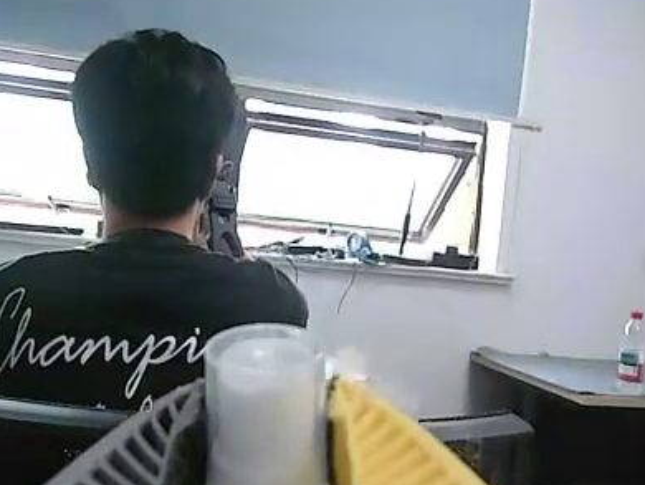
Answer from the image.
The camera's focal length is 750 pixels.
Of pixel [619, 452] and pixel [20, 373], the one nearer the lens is pixel [20, 373].
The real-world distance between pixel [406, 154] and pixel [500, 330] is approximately 0.7 m.
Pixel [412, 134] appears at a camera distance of 2.5 m.
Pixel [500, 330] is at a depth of 2.5 m.
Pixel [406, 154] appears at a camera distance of 2.5 m.
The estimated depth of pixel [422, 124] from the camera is 2.5 m.
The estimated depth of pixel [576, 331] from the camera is 2.6 m.
